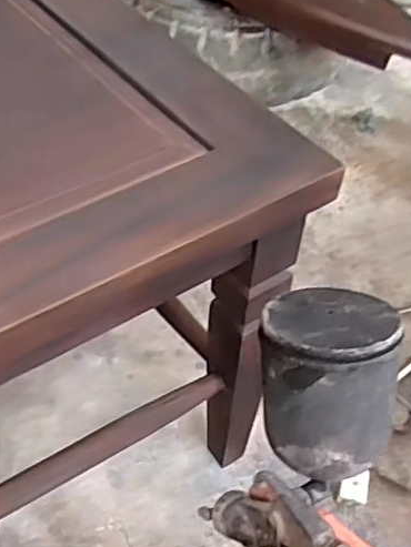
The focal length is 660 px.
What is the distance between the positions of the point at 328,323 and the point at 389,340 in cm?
3.3

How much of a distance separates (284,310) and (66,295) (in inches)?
4.90

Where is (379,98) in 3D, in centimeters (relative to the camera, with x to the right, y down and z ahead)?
(34.4, -34.3, 139.1)

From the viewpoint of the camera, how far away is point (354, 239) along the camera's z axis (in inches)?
43.18

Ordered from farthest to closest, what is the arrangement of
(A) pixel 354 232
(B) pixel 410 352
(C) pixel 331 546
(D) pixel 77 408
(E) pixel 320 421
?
(A) pixel 354 232 > (B) pixel 410 352 > (D) pixel 77 408 > (E) pixel 320 421 > (C) pixel 331 546

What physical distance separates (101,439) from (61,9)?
0.386m

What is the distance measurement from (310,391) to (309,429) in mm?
26

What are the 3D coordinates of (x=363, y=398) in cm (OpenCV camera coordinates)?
(8.5, 6.8, 35.4)

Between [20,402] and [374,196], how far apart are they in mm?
722

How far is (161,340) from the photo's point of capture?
919 mm

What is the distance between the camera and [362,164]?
49.76 inches

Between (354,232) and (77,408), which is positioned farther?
(354,232)

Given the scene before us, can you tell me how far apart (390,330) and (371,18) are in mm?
949

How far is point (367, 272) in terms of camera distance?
1.069 meters

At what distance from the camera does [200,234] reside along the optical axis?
414 millimetres

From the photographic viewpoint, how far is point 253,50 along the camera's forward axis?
47.88 inches

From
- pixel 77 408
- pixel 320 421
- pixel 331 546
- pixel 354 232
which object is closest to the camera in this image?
pixel 331 546

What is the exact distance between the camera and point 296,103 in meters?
1.365

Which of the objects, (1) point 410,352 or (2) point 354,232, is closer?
(1) point 410,352

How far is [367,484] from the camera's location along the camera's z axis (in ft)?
2.588

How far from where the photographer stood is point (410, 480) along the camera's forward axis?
822 millimetres

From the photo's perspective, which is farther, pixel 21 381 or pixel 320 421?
pixel 21 381

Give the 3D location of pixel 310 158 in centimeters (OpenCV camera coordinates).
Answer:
(7.2, -7.9, 47.8)
